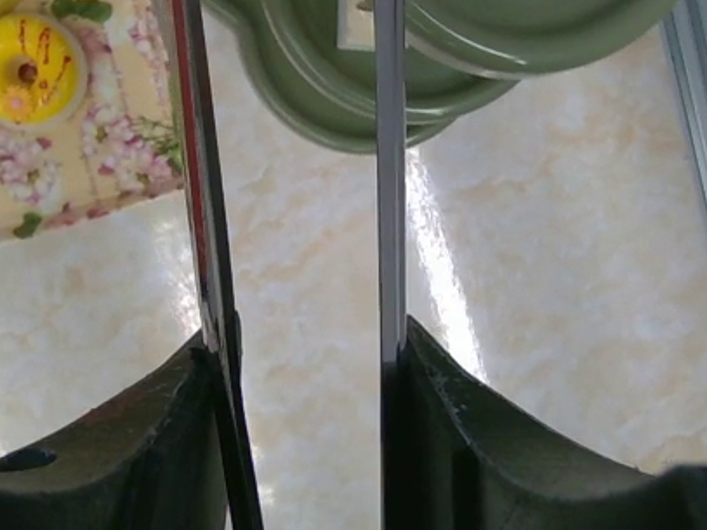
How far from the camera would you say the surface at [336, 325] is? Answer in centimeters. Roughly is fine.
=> Somewhere near 47 centimeters.
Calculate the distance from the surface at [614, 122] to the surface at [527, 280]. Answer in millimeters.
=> Approximately 124 millimeters.
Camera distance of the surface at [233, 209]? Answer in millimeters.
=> About 449 millimeters from the camera.
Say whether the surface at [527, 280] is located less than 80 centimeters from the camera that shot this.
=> yes
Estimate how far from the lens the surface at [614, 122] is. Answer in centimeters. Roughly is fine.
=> It's roughly 47 centimeters from the lens.
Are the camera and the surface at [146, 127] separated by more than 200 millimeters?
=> yes
